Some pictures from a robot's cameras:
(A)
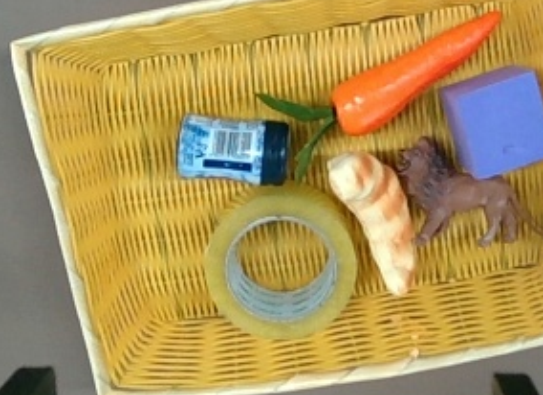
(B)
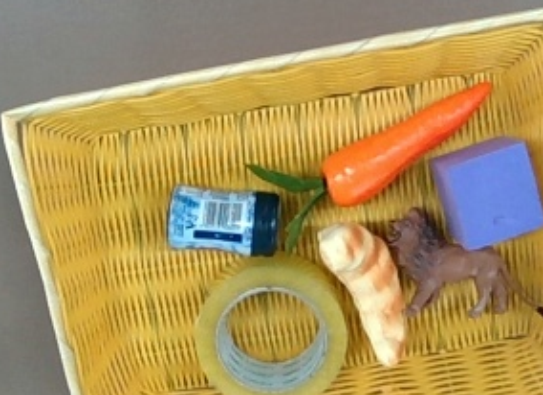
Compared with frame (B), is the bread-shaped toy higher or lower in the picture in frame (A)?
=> Higher
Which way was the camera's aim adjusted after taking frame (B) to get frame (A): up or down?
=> Down
